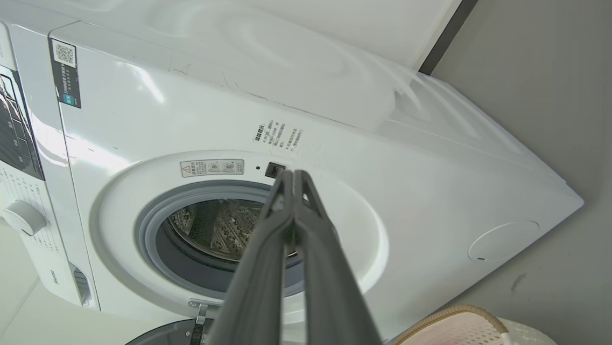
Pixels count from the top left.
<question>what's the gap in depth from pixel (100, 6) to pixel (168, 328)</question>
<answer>241 millimetres.</answer>
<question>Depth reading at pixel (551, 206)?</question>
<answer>405 millimetres.</answer>
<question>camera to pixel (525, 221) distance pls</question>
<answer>421 millimetres.</answer>
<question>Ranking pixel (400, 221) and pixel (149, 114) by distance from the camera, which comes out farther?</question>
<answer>Pixel (400, 221).</answer>
